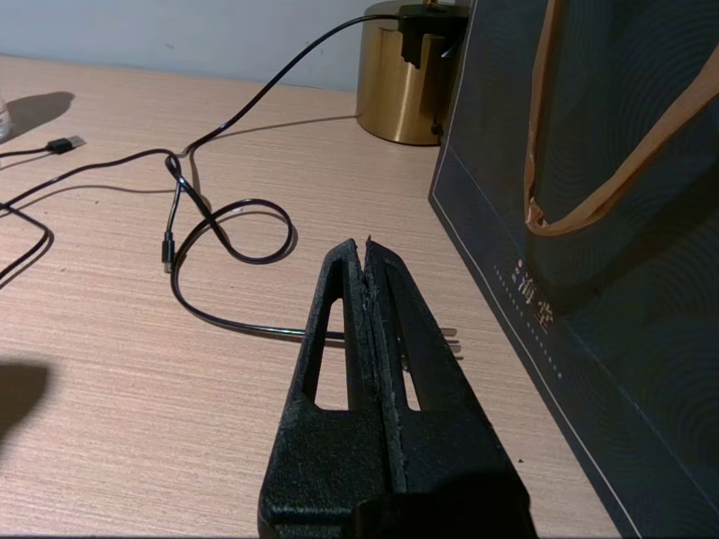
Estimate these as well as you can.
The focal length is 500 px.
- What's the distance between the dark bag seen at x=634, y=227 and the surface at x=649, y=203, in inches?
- 0.5 inches
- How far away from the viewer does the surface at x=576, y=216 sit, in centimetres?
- 20.5 centimetres
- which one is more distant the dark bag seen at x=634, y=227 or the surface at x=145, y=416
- the surface at x=145, y=416
